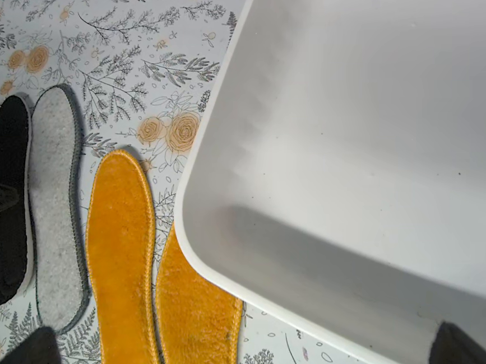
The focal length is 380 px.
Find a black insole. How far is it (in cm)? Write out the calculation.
Pixel: (8, 154)
Endpoints: (4, 303), (7, 97)
Apparent size = sqrt((7 - 4)^2 + (303 - 97)^2) = 206 px
Actual size ≈ 23.2 cm
Distance = focal length * actual size / apparent size = 380 * 23.2 / 206 = 42.8 cm
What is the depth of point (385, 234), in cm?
28.3
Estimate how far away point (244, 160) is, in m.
0.332
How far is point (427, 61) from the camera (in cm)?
31.3
